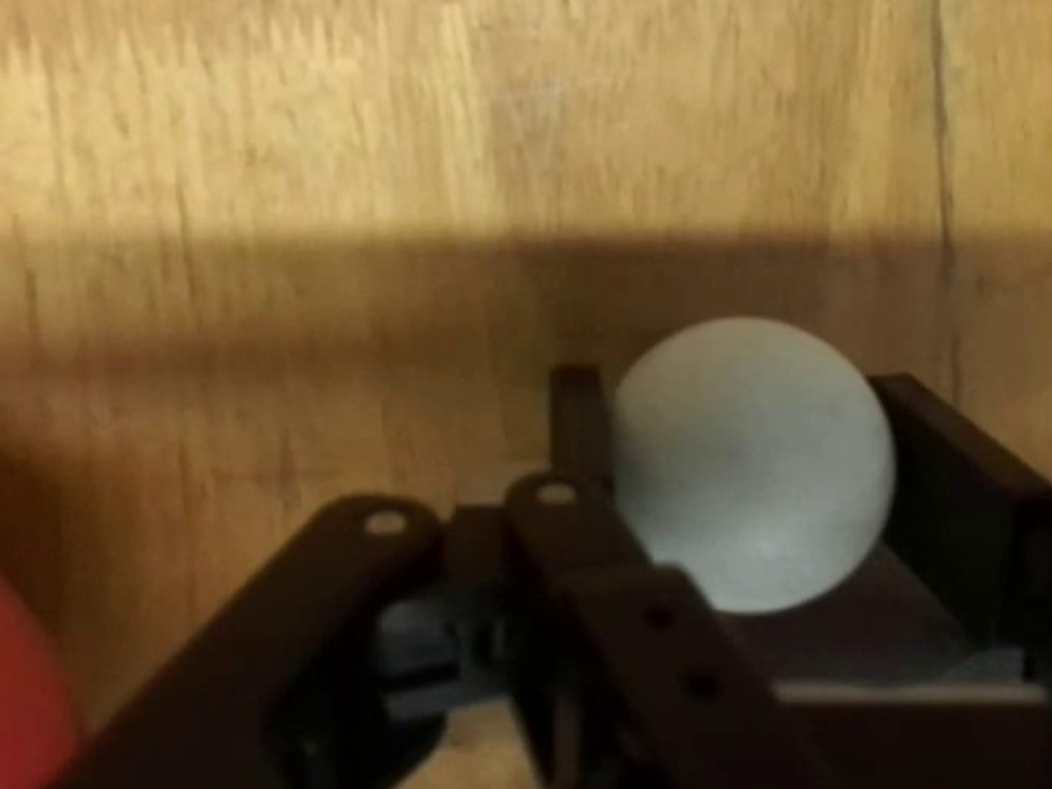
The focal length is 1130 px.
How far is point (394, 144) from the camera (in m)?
0.17
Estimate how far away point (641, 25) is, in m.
0.18
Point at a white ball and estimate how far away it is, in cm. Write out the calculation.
Position in the image: (753, 463)
Edge pixels: (751, 318), (757, 611)
Span in pixels = sqrt((757 - 751)**2 + (611 - 318)**2) = 293 px
Real span ~ 4.0 cm
Distance = focal length * real span / span in pixels = 1130 * 4.0 / 293 = 15.4 cm
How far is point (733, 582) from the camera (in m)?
0.15
